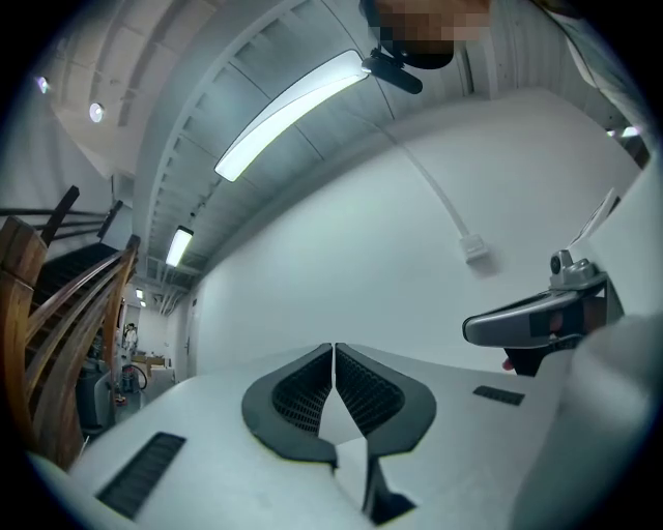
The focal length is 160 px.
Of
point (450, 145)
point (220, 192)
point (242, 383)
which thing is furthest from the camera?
point (220, 192)

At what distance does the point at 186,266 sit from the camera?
7.034ft

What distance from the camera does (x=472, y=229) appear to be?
49.7 cm

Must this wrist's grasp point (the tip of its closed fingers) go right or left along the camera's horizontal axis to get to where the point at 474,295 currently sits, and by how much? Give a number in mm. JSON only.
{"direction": "right", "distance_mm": 499}

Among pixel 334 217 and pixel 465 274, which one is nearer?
pixel 465 274

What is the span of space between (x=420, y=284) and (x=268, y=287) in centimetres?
96.2

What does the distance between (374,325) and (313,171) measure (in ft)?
4.382

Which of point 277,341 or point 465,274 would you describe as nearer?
point 465,274

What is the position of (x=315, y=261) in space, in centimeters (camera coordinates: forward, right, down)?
(90.9, -9.7, -2.4)

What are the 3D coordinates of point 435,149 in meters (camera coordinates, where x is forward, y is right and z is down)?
(0.688, 0.602, -0.677)

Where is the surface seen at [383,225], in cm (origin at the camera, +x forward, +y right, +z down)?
(73.3, 25.3, -19.8)

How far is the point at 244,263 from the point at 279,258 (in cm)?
56.2

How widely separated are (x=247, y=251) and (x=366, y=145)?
145.3 cm

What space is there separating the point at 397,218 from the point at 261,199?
146.3 centimetres

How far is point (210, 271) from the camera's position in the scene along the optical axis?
6.829 feet

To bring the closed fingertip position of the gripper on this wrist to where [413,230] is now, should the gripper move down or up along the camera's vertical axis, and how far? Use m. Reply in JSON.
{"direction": "up", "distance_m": 0.210}

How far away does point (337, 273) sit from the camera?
2.610 feet

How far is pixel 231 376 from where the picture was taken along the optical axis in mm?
1061

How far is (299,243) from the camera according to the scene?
104.1cm

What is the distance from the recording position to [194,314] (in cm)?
210.0

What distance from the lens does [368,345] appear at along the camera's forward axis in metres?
0.596

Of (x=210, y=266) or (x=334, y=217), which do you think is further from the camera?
(x=210, y=266)

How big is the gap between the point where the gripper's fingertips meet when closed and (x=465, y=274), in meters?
0.608

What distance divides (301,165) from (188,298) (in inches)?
140.65

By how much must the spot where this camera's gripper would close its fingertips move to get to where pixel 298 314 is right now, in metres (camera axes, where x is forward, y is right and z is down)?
(0.741, -0.195, 0.222)

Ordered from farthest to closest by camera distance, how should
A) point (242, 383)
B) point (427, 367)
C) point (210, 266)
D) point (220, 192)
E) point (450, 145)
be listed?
point (210, 266), point (220, 192), point (242, 383), point (450, 145), point (427, 367)

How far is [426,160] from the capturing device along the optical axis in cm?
70.1
